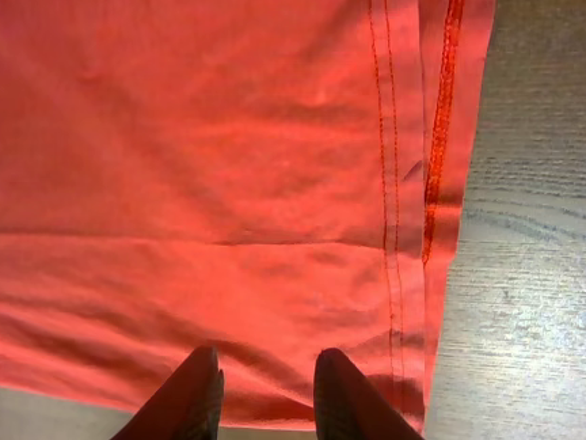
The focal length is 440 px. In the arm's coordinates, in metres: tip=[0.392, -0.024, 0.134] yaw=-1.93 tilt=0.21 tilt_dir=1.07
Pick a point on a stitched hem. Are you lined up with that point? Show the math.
Stitched hem: pixel (413, 197)
Where the gripper would land: (326, 168)
Error right in the image ≈ 0.044 m
Error up in the image ≈ -0.011 m
Image right, in the arm's axes = (cos(yaw), sin(yaw)) = (cos(-1.93), sin(-1.93)) = (-0.352, -0.936)
Image up, in the arm's axes = (-sin(yaw), cos(yaw)) = (0.936, -0.352)
Move = error right × image right + error up × image up = 0.044 × (-0.352, -0.936) + (-0.011) × (0.936, -0.352) = (-0.026, -0.037) m
Target = tip + move = (0.392, -0.024) + (-0.026, -0.037) = (0.366, -0.061) m
Distance to move = √((-0.026)² + (-0.037)²) = 0.045 m
Lined up (within 0.02 m)? 0.045 ≥ 0.02, so no
